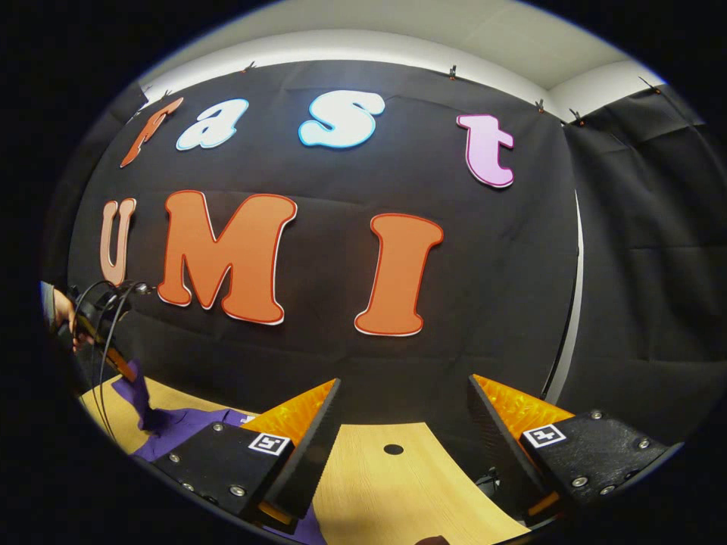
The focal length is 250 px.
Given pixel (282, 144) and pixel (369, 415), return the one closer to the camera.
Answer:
pixel (282, 144)
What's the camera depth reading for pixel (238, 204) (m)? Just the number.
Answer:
0.446
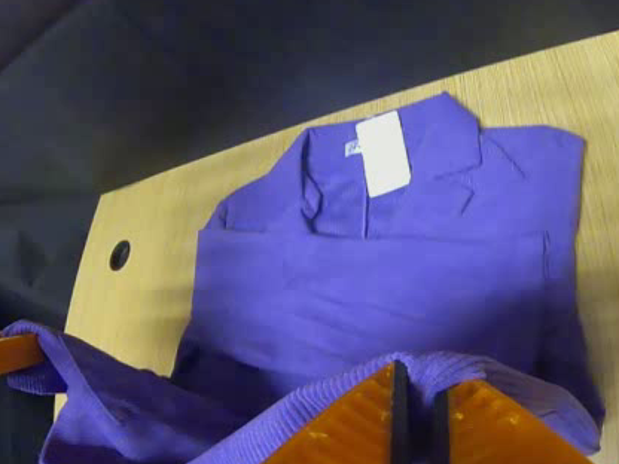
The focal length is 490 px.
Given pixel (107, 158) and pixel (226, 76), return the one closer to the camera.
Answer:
pixel (226, 76)
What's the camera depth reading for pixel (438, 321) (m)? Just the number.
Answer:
0.336
